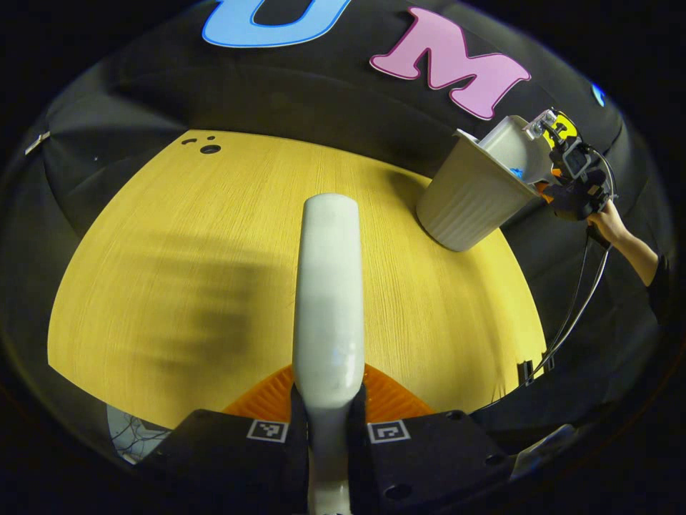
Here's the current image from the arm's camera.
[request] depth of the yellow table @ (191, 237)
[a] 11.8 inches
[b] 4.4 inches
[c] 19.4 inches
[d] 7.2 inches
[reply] [a] 11.8 inches
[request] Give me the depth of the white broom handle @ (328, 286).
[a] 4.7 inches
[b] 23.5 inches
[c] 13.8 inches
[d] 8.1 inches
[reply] [a] 4.7 inches
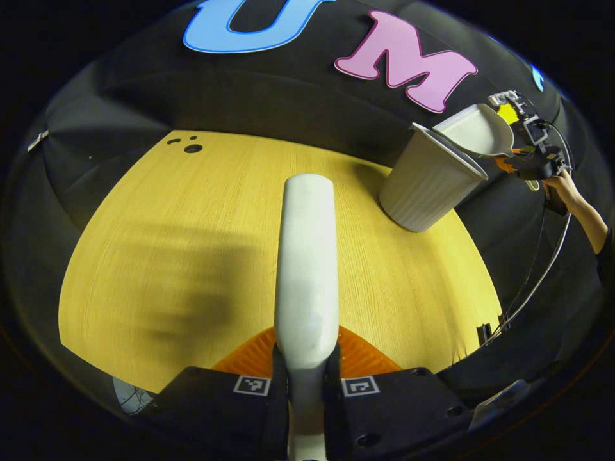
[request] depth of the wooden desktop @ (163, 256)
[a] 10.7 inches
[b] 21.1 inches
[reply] [a] 10.7 inches
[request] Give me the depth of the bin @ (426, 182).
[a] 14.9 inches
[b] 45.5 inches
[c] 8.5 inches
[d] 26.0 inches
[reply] [a] 14.9 inches
